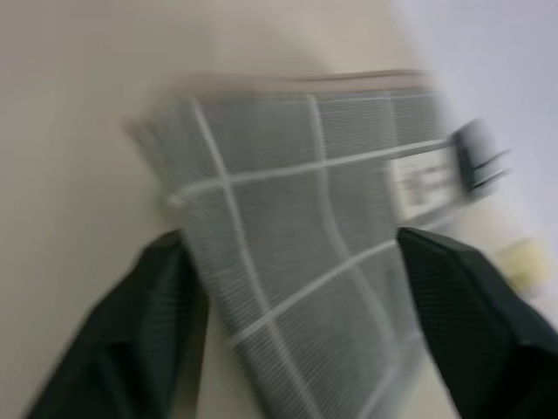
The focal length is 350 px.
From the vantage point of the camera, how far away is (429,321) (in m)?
0.09

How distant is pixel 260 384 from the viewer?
78mm

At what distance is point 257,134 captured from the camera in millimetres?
100

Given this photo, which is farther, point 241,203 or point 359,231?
point 359,231

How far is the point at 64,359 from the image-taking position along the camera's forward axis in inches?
2.40

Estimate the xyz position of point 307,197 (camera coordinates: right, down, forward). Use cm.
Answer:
(0.9, -0.4, 11.0)

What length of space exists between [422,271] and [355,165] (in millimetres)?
55

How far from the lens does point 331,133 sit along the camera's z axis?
0.406 ft

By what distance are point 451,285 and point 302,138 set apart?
0.208 ft

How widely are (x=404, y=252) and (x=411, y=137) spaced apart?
0.294 ft

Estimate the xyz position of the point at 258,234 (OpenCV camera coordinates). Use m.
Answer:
(-0.005, 0.006, 0.090)

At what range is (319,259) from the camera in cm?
10.6

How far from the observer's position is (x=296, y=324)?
0.09m

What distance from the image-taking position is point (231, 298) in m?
0.08

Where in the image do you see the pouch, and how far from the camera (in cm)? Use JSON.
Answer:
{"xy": [305, 227], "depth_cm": 10.6}

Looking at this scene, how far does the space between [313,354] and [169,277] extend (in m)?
0.04

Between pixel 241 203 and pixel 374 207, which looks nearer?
pixel 241 203
